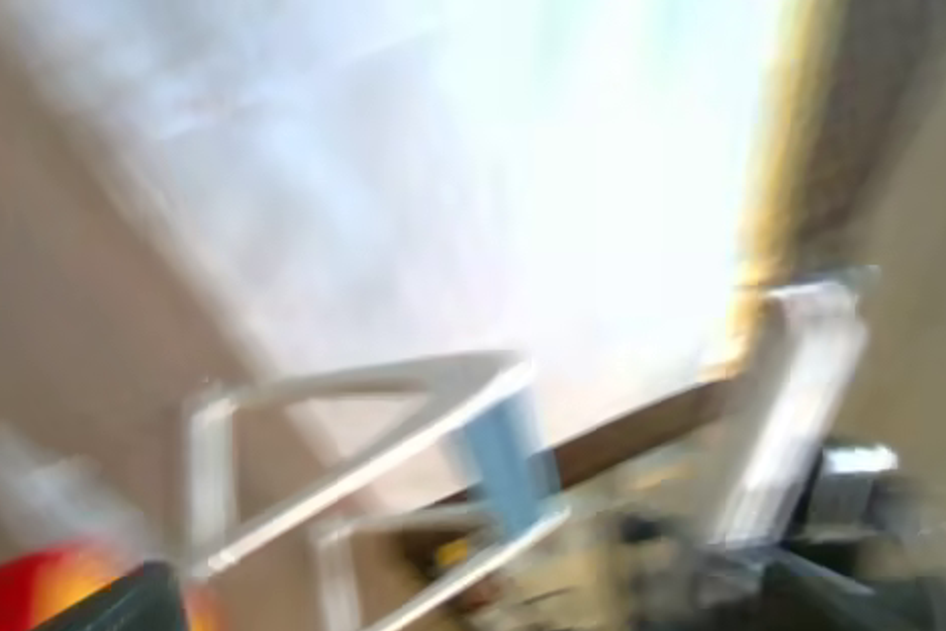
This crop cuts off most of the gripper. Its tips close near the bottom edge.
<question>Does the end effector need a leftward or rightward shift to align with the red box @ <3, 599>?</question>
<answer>Left.</answer>
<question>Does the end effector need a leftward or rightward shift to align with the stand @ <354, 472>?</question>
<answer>Left.</answer>
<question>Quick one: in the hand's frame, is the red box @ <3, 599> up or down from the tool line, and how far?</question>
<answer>13.0 centimeters down.</answer>
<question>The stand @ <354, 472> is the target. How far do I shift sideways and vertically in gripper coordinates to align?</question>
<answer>9.6 centimeters left, then 22.1 centimeters down.</answer>
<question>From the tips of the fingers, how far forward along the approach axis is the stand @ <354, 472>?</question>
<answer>Approximately 32.6 centimeters.</answer>
